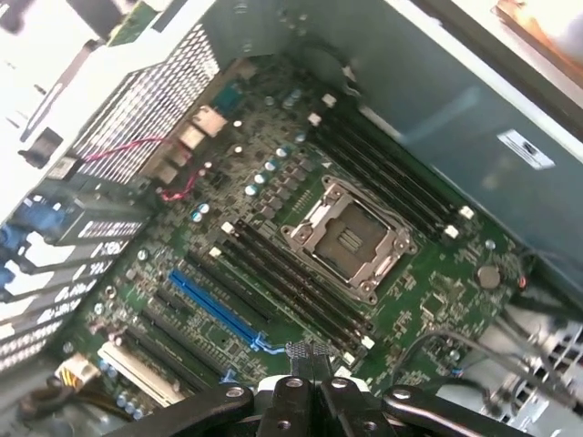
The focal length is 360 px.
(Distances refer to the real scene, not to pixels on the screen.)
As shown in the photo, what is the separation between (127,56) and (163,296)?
0.20 m

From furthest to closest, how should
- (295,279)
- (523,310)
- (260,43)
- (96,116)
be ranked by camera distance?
(523,310), (295,279), (260,43), (96,116)

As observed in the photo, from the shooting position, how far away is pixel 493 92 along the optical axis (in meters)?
0.18

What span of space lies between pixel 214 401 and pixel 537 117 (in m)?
0.18

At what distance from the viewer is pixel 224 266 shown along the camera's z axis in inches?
12.12

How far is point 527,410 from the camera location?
9.46 inches

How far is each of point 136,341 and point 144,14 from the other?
0.25m

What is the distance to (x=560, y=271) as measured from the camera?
1.013 feet

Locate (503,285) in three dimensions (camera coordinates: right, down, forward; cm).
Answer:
(18.8, 5.5, 31.4)

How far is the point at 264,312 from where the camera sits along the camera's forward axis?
0.30 m

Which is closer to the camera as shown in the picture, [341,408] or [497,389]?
[341,408]

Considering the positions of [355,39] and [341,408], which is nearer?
[341,408]

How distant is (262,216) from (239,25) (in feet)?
0.48

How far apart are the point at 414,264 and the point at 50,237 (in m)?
0.27

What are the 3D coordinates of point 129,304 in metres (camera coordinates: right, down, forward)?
(-0.138, 0.070, 0.307)

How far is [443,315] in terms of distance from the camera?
1.027 feet

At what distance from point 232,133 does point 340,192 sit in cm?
10.6

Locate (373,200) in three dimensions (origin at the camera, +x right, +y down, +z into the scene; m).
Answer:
(0.072, -0.019, 0.312)

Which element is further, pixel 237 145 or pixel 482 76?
pixel 237 145

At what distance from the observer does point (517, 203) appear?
0.26m

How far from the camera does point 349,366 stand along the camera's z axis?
0.31 meters

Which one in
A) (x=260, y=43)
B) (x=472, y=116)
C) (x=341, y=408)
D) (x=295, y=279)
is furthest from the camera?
(x=295, y=279)

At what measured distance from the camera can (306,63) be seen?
11.79 inches
